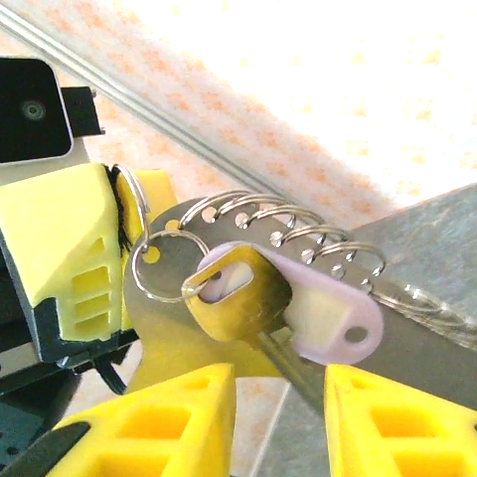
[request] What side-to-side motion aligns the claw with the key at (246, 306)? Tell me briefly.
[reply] Close to 9 millimetres left.
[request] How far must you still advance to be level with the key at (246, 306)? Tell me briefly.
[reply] Roughly 11 millimetres.
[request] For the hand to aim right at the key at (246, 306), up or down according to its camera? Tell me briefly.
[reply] The answer is up.
